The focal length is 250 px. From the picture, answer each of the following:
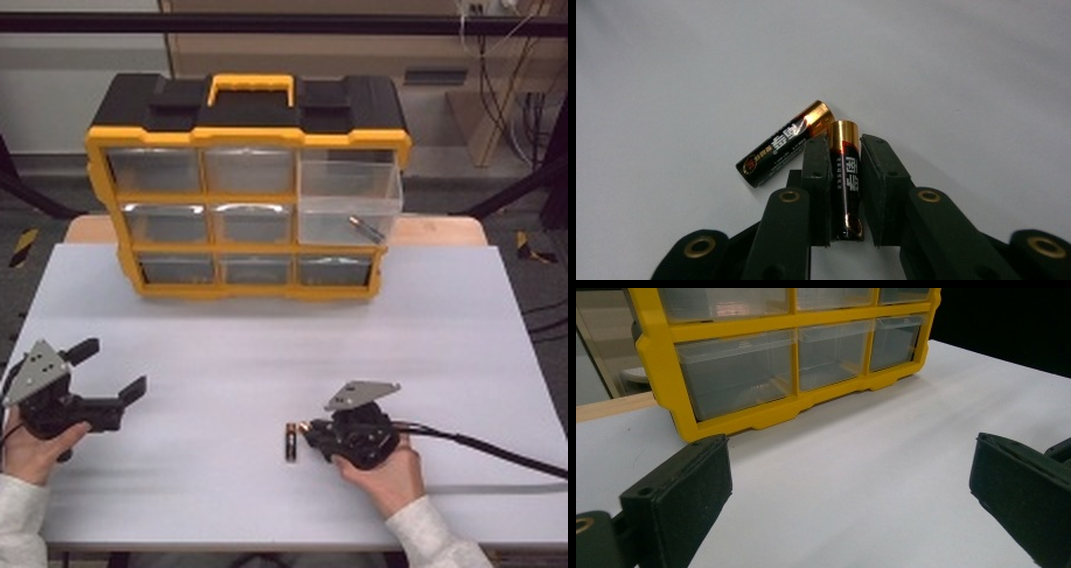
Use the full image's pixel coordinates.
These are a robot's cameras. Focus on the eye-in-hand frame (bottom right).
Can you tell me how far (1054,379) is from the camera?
44.5cm

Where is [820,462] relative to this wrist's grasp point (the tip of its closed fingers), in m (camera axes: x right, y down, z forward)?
(-0.013, 0.027, 0.142)

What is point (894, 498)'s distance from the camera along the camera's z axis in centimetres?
22.0

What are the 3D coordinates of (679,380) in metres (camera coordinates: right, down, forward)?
(-0.125, -0.041, 0.219)

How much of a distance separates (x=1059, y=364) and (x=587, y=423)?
3.543 feet

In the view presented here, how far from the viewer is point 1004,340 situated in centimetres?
83.7

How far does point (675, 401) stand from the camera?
0.737ft

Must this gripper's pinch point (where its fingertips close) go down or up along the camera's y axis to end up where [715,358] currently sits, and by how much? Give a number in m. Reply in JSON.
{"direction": "up", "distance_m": 0.071}

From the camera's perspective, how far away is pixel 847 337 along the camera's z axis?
0.328m

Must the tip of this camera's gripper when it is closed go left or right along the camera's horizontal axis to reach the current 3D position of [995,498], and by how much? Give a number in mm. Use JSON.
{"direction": "right", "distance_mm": 45}

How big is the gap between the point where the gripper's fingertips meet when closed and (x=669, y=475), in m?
0.070

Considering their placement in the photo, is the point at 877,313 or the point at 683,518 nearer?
the point at 683,518

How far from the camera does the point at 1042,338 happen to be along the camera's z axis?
2.475 ft

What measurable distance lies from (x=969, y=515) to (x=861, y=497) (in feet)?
0.295

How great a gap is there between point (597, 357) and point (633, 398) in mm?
928

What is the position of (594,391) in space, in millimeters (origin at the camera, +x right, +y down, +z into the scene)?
(-1019, -164, 1116)

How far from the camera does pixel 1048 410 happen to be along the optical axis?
356 mm

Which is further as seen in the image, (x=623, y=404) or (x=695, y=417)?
(x=623, y=404)

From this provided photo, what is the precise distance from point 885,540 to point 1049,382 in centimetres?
45.6

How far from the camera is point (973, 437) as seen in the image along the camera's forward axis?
0.988 ft

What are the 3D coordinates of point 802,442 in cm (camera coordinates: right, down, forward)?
(-2.3, 1.6, 28.1)

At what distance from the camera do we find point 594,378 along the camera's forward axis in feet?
3.598

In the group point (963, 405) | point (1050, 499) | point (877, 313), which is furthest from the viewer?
point (963, 405)

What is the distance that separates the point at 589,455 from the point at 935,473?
34.5cm

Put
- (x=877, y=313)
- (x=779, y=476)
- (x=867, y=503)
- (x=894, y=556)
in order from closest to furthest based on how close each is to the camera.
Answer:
(x=894, y=556) → (x=867, y=503) → (x=779, y=476) → (x=877, y=313)

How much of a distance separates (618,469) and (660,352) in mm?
124

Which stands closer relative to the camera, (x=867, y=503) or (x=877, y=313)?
(x=867, y=503)
